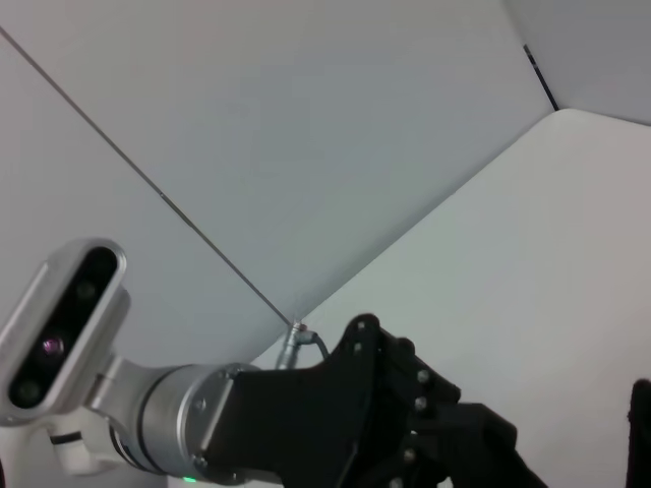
Range to point (57, 216)?

~62.4 centimetres.

Range to point (592, 87)?

~67.1 centimetres.

Range to point (448, 137)?

~73.4 centimetres.

